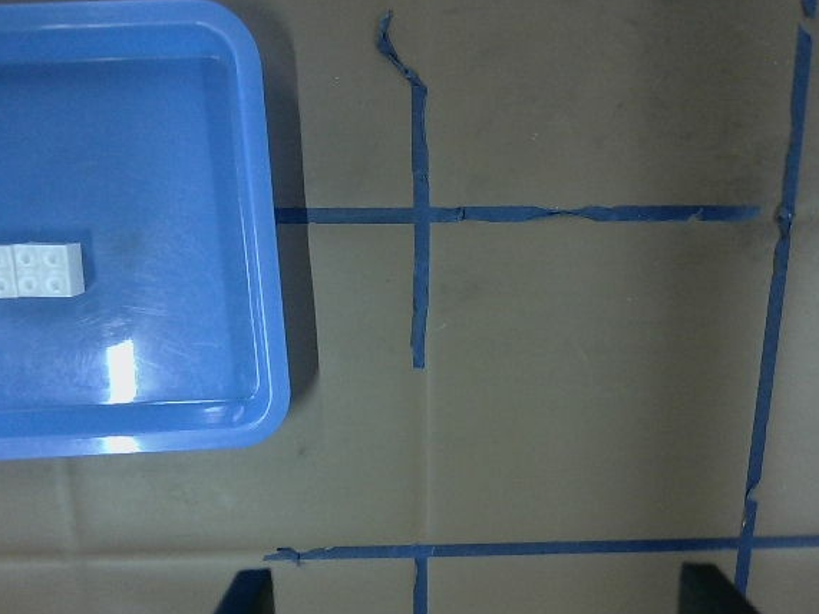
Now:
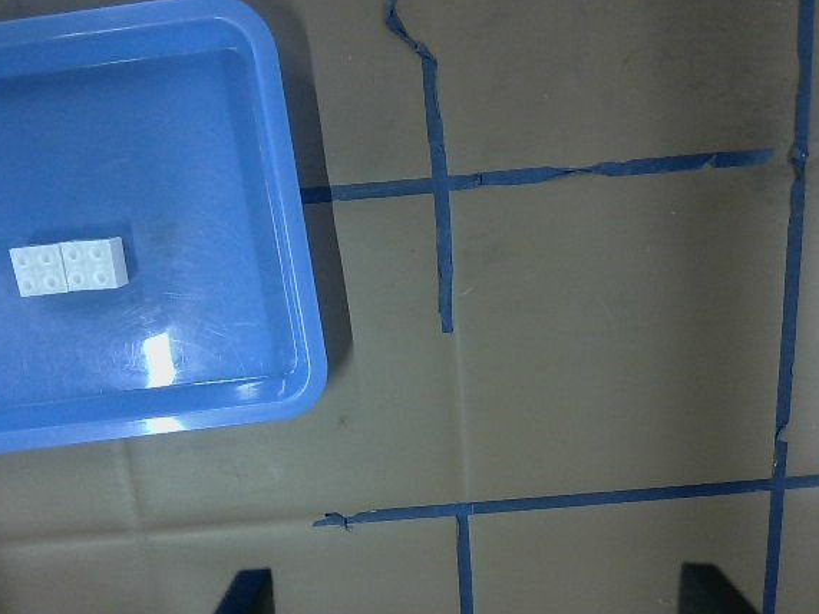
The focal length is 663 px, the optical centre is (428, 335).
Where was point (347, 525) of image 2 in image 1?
[300, 561]
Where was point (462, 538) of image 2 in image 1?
[420, 581]
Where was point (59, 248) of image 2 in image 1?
[12, 251]
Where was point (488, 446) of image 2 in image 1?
[452, 488]
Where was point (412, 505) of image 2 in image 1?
[369, 544]
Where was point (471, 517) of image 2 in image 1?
[430, 559]
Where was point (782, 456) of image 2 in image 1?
[751, 516]
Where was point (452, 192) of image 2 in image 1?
[433, 224]
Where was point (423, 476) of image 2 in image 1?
[383, 515]
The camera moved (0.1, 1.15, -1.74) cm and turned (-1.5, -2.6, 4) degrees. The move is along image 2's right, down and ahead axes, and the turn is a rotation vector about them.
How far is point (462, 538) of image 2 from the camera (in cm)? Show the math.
Same point in image 1: (420, 581)
Lens distortion: small
Corrected for the turn = (420, 581) rotated by (1.5, 2.6, -4) degrees = (466, 561)
Parallax in y = 561 − 538 = 23 px
Pixels from centre = 561 − 335 = 226 px
Depth = (focal length × move down − pixels from centre × move ahead) / parallax = (663 × 1.15 − 226 × (-1.74)) / 23 = (762.45 − (-393.24)) / 23 = 1155.69 / 23 = 50.2 cm
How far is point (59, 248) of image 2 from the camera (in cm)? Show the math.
Same point in image 1: (12, 251)
Lens distortion: small
Corrected for the turn = (12, 251) rotated by (1.5, 2.6, -4) degrees = (46, 263)
Parallax in y = 263 − 248 = 15 px
Pixels from centre = 263 − 335 = -72 px
Depth = (focal length × move down − pixels from centre × move ahead) / parallax = (663 × 1.15 − (-72) × (-1.74)) / 15 = (762.45 − 125.28) / 15 = 637.17 / 15 = 42.5 cm
